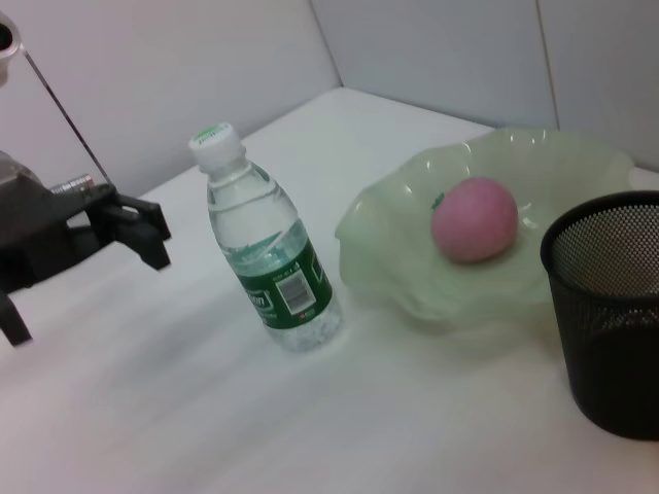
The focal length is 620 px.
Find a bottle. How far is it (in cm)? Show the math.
Location: (265, 258)
Opposite edges: (208, 128), (317, 347)
Size in the image = √((317 - 208)² + (347 - 128)²) = 245 px
True size ≈ 17.9 cm
Depth = focal length × true size / size in the image = 620 × 17.9 / 245 = 45.3 cm
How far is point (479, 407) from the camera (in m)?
0.378
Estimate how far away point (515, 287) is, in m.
0.447
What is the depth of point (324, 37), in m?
0.870
